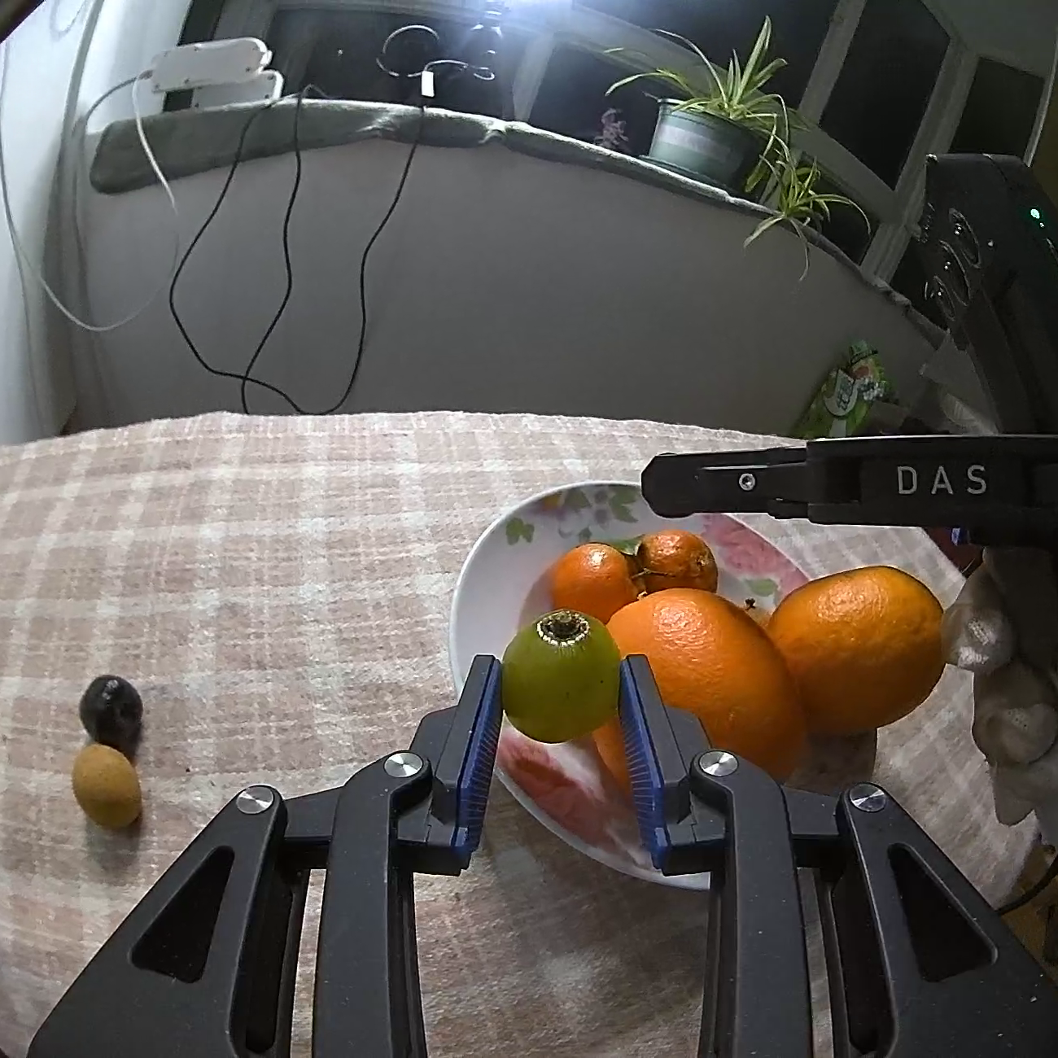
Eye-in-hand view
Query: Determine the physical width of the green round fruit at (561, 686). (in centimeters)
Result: 2.8 cm
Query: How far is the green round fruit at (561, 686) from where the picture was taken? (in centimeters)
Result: 11.1 cm
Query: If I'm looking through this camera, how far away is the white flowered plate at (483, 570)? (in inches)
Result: 6.9 in
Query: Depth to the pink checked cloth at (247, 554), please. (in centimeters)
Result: 18.3 cm
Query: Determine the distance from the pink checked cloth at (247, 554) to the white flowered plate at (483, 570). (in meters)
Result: 0.106 m
